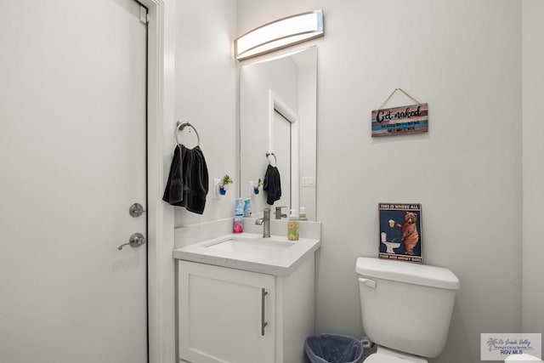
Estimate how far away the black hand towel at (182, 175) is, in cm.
125.2
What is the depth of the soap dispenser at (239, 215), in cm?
167.0
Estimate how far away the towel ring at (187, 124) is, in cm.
126.8
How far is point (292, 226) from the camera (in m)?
1.453
